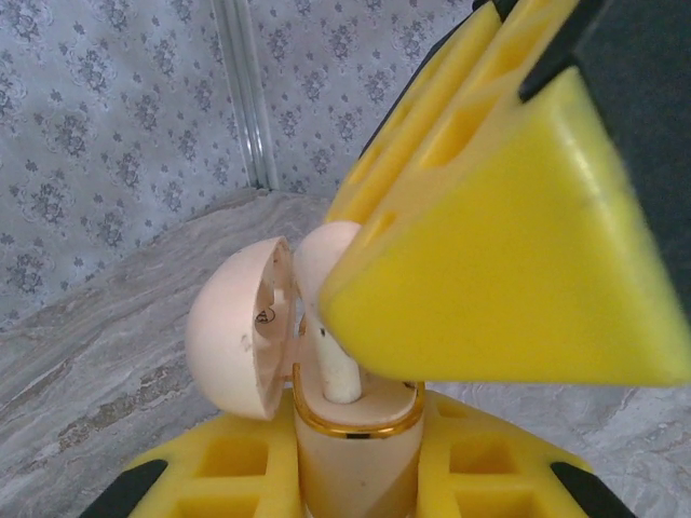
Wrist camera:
**Question:** i need the depth for point (x=443, y=275)
Answer in cm. Tell me briefly.
**Answer:** Maybe 4.4 centimetres.

**Question:** Is the lid near (x=229, y=334) further back in the scene than point (x=106, y=264)?
**Answer:** No

**Question:** How far away does point (x=368, y=135) sit from the point where this was shot in cm? Tell me briefly.
**Answer:** 70.5 centimetres from the camera.

**Question:** need distance the charging case near (x=357, y=444) to the lid near (x=229, y=334)
Answer in cm. Tell me briefly.
**Answer:** 2.4 centimetres or so.

